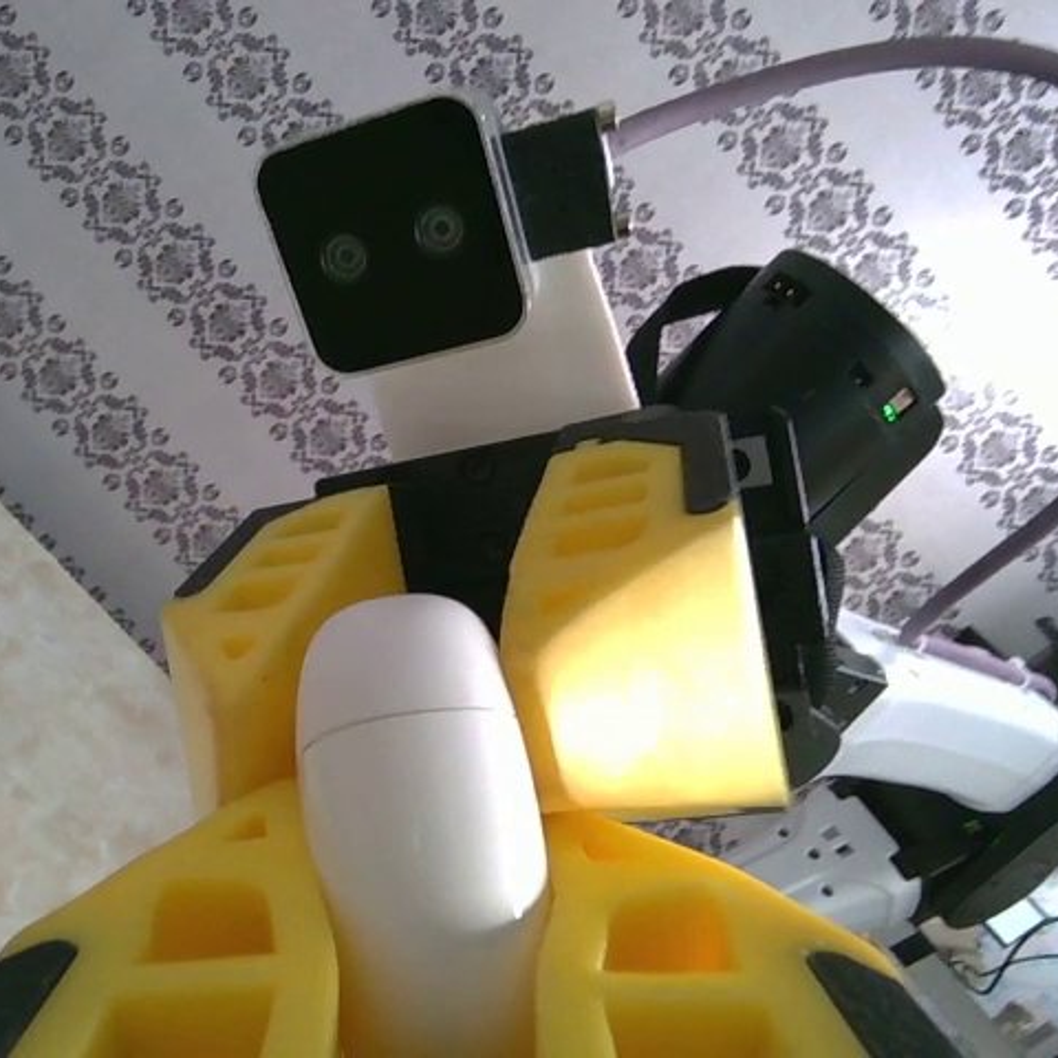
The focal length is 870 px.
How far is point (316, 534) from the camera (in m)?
0.13
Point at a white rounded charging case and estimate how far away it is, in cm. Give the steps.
Position in the image: (413, 814)
Edge pixels: (311, 853), (536, 808)
Size in pixels = √((536 - 311)² + (853 - 808)²) = 229 px
True size ≈ 1.9 cm
Distance from the camera = focal length · true size / size in pixels = 870 · 1.9 / 229 = 7.2 cm
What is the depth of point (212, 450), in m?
0.70
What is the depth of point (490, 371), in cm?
16.8
